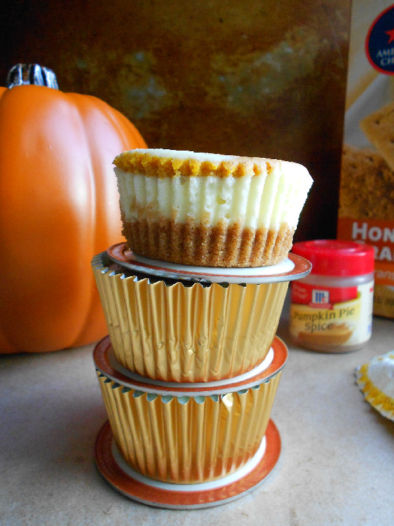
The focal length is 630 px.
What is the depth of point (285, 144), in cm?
44.6
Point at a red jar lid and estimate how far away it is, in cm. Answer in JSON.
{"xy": [337, 257], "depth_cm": 33.7}
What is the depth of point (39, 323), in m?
0.31
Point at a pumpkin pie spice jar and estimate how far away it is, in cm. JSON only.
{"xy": [333, 296], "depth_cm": 34.0}
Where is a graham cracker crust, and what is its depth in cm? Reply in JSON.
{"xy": [207, 244], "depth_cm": 21.5}
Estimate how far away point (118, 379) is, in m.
0.23
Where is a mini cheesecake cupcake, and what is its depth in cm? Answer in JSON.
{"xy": [210, 206], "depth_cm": 21.1}
